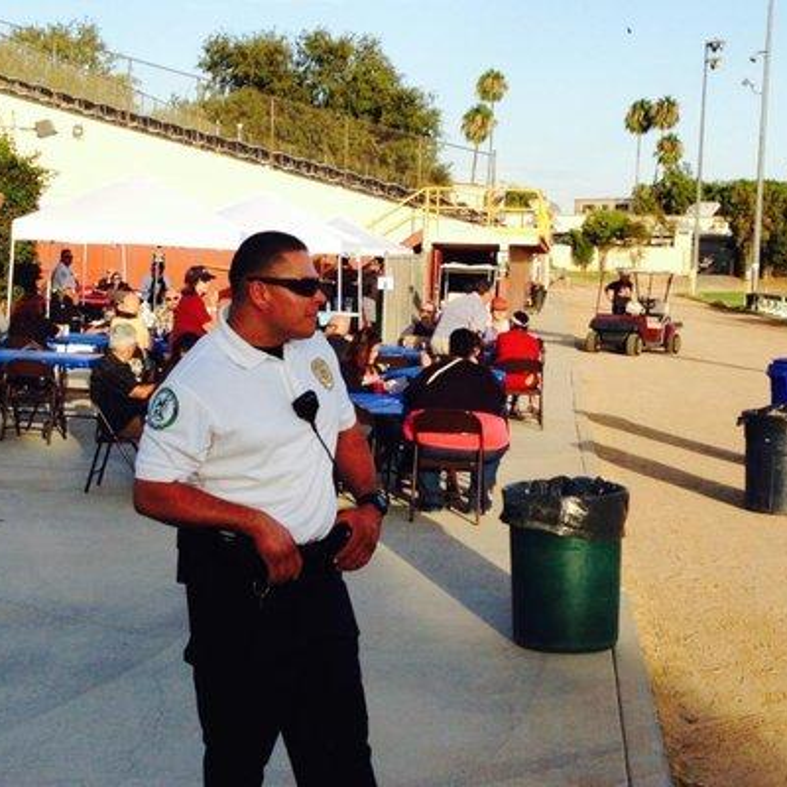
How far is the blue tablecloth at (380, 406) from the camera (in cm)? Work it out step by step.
Edge pixels: (352, 402), (403, 406)
Actual size ≈ 36.2 cm
Size in pixels = √((403 - 352)² + (406 - 402)²) = 51 px
Focal length ≈ 1430 px
Distance from the camera = focal length × actual size / size in pixels = 1430 × 36.2 / 51 = 1015.0 cm
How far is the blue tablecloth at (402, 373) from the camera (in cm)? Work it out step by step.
Edge pixels: (383, 371), (421, 371)
Actual size ≈ 34.7 cm
Size in pixels = 421 - 383 = 38 px
Distance from the camera = focal length × actual size / size in pixels = 1430 × 34.7 / 38 = 1305.8 cm
